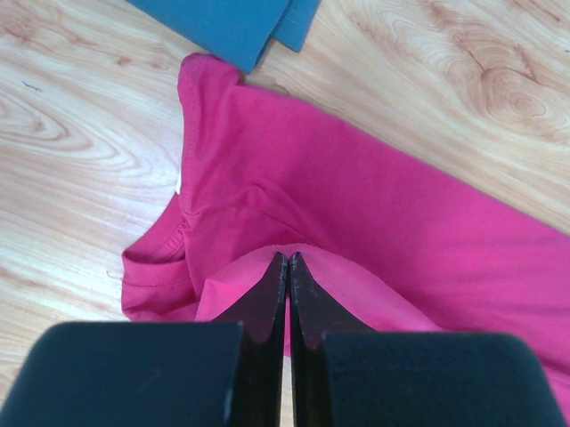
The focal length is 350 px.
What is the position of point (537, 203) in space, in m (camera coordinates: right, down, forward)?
(0.211, -0.011, 0.294)

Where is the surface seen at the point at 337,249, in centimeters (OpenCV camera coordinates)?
(3.8, 2.8, 28.6)

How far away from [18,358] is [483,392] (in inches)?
14.56

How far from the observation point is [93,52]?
0.24 m

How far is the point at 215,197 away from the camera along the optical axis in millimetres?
246

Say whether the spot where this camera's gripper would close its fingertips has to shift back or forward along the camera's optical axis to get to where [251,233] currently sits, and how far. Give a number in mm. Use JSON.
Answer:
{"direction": "forward", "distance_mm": 120}

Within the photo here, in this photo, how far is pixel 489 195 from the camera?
0.29 metres

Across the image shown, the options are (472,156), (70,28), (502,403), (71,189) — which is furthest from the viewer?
(472,156)

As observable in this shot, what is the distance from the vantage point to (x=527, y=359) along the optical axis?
32 millimetres

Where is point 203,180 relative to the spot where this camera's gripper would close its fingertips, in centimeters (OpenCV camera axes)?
(-5.9, -4.5, 9.0)

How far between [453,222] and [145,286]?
9.99 inches

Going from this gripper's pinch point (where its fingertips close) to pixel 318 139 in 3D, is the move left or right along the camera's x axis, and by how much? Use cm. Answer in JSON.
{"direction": "right", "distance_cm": 2.1}

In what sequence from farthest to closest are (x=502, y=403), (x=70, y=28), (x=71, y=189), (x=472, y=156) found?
(x=472, y=156)
(x=71, y=189)
(x=70, y=28)
(x=502, y=403)

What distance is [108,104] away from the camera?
0.25m

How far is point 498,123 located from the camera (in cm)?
27.5

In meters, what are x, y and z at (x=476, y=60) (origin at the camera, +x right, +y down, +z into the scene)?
(0.142, -0.119, 0.262)

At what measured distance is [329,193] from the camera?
27.2 cm

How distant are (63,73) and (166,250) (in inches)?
5.68

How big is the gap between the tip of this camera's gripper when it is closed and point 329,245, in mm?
138

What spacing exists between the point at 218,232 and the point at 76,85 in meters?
0.14

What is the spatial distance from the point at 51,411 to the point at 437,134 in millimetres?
291

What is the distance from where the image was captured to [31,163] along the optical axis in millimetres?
253

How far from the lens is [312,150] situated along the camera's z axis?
10.26 inches

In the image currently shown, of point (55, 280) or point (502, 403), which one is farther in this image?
point (55, 280)

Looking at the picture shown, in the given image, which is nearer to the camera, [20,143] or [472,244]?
[20,143]

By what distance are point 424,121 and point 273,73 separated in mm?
122

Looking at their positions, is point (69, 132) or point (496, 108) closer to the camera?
point (69, 132)
